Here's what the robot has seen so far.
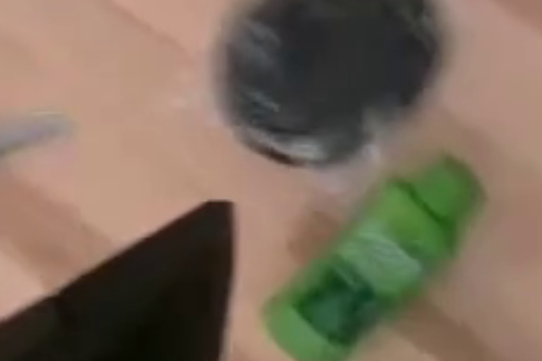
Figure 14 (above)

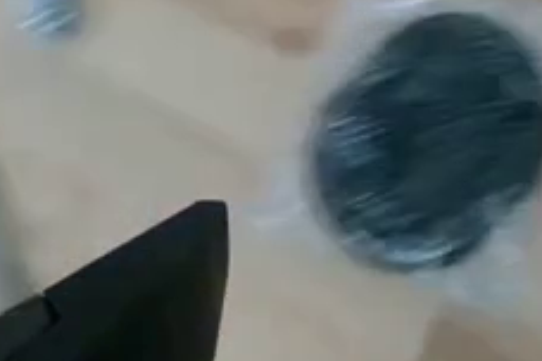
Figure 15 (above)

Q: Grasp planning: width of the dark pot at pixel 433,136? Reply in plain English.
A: For the dark pot at pixel 433,136, the width is 9.9 centimeters.
